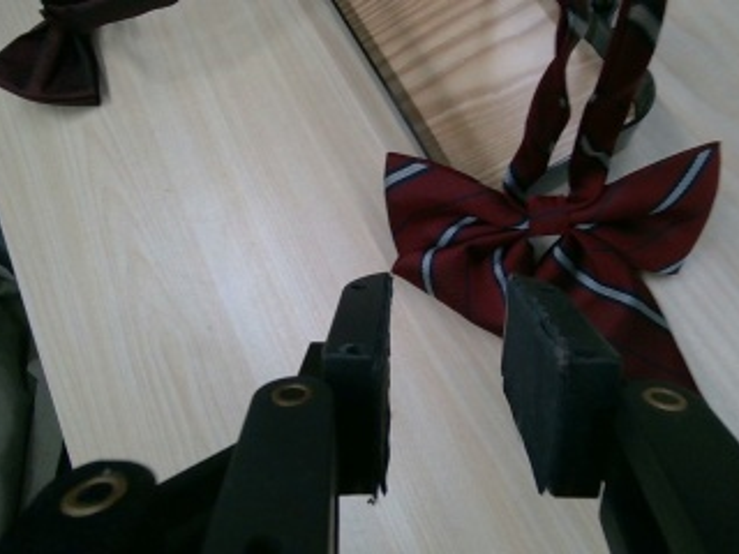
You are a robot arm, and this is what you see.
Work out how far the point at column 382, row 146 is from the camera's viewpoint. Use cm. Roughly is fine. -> 26 centimetres
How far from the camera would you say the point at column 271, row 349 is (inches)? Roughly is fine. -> 10 inches
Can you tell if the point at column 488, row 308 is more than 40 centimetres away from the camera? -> no
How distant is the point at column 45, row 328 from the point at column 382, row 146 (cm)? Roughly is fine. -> 21 centimetres
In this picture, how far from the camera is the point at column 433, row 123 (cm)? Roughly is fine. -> 24 centimetres
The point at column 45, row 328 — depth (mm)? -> 281 millimetres
